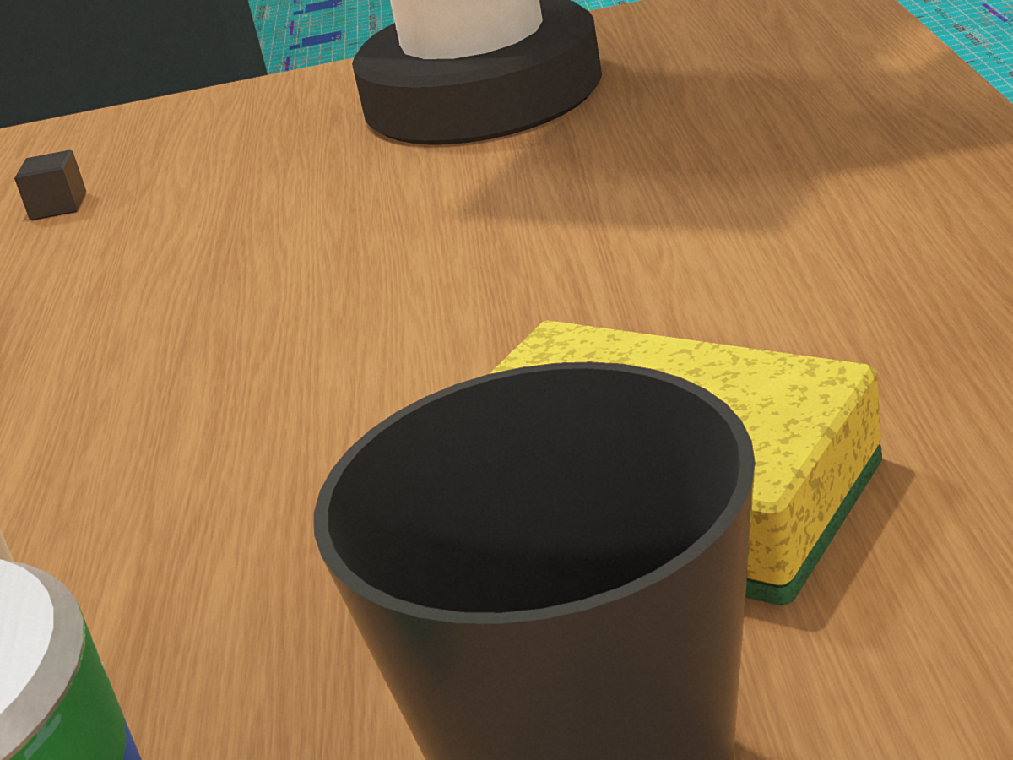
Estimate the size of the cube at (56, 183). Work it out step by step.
Physical span ~ 3.1 cm
Edge pixels: (18, 191), (82, 179)
Span in the image = sqrt((82 - 18)**2 + (191 - 179)**2) = 65 px
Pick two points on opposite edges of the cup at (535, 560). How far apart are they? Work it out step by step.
Physical span ~ 8.4 cm
Edge pixels: (323, 560), (747, 560)
Span in the image = 747 - 323 = 424 px
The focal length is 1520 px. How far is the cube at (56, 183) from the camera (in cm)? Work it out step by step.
Depth = focal length * physical span / span in the image = 1520 * 3.1 / 65 = 72.5 cm
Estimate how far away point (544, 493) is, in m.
0.36
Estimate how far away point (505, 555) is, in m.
0.36
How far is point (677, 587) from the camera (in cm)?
28.2
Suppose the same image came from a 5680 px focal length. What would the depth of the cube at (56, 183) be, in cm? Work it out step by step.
Depth = focal length * physical span / span in the image = 5680 * 3.1 / 65 = 270.9 cm
